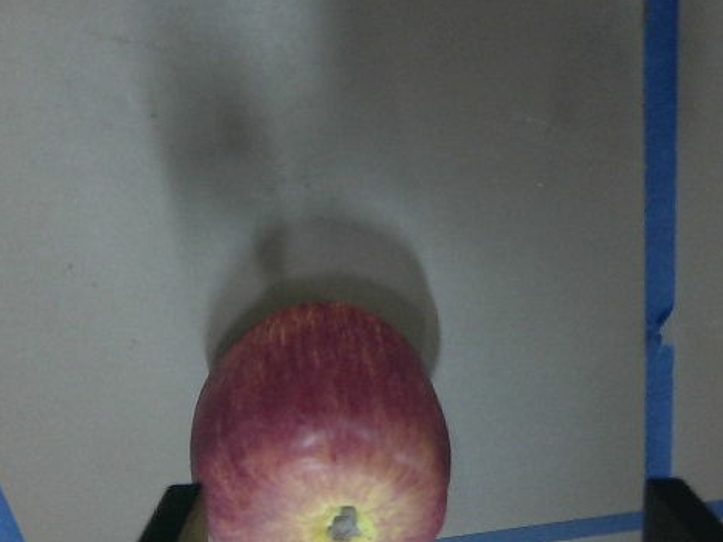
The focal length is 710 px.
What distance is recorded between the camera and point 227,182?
8.13 inches

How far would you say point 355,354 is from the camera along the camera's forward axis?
0.197 metres

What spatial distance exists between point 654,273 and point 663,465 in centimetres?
7.9

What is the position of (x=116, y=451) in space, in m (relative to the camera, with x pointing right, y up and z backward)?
(-0.083, -0.062, -0.247)

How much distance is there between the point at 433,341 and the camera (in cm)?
23.2

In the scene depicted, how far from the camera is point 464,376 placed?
23.9 centimetres

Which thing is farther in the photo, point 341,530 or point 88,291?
point 88,291

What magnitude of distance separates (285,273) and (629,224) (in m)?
0.106

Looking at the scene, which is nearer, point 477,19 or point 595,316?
point 477,19

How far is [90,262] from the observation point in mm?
216

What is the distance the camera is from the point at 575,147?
20.6cm

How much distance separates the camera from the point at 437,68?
0.195 meters

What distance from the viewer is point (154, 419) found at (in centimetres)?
24.2

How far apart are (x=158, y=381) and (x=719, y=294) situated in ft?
0.601

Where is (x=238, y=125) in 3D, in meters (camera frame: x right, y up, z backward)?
(-0.035, 0.041, -0.199)

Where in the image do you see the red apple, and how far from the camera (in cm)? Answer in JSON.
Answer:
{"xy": [321, 451], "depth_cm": 18.2}

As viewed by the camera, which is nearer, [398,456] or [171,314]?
[398,456]

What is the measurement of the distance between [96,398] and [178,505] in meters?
0.113
